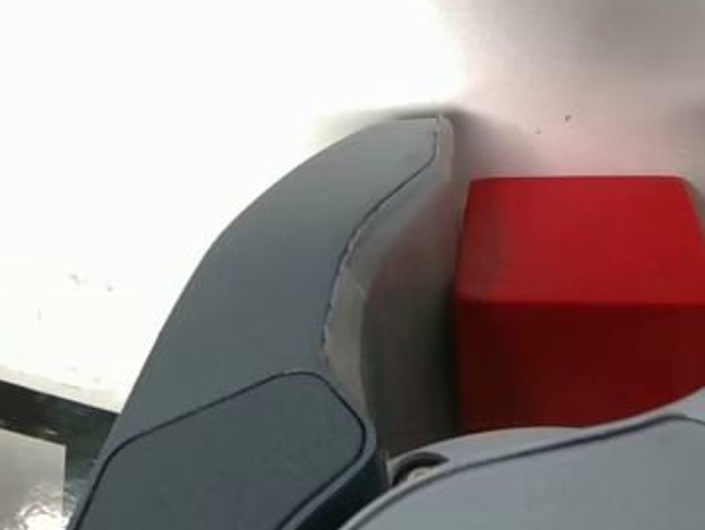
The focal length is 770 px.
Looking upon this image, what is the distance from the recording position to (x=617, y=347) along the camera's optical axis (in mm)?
112

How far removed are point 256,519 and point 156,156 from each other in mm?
106

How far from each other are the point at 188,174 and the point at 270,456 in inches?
3.89

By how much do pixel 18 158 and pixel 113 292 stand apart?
36 millimetres

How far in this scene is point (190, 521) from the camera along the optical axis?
0.07 meters

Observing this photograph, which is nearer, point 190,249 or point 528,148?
point 528,148

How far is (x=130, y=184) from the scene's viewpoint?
16.4cm

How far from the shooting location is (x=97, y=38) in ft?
0.48

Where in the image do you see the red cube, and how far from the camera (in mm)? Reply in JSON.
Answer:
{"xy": [591, 296], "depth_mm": 110}

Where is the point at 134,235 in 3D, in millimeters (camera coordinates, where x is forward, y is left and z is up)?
(172, 46, 7)

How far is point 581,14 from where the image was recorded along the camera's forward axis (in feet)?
0.41

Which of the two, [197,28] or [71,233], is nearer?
[197,28]

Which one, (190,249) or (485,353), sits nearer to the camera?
(485,353)

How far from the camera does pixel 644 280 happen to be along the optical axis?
0.364ft

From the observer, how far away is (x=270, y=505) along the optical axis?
0.223 ft

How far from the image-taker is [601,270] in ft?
0.38

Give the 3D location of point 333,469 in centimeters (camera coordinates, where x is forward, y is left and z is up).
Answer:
(7.0, 0.1, -1.8)
